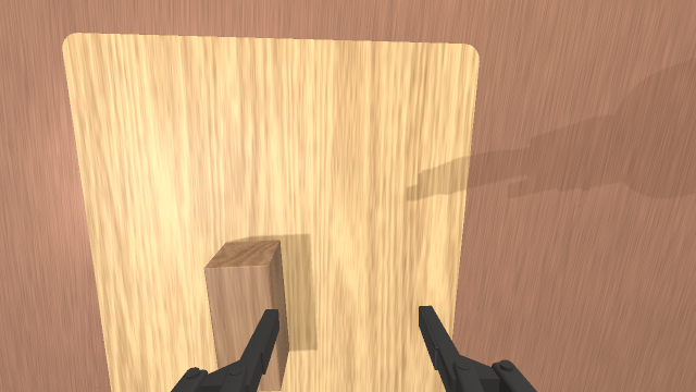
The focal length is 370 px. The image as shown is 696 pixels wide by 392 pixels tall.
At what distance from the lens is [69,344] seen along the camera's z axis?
367 millimetres

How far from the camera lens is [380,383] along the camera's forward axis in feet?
1.26

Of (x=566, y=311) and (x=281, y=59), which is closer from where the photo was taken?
(x=281, y=59)

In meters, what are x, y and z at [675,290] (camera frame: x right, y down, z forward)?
(0.322, 0.092, 0.367)

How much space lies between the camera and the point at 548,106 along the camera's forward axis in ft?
1.06

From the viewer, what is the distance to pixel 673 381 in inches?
15.42

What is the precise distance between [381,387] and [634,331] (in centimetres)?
26.2

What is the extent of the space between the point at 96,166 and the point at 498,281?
383mm

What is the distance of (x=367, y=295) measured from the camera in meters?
0.36

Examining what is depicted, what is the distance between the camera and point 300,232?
1.130 feet

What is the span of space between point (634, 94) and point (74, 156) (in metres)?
0.49

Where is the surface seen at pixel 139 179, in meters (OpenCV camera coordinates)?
(-0.184, -0.015, 0.330)

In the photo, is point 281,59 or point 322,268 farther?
point 322,268

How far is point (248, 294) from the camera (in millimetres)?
294

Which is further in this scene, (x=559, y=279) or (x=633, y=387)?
(x=633, y=387)

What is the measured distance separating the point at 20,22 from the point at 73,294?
239 mm

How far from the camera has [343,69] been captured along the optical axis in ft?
1.02
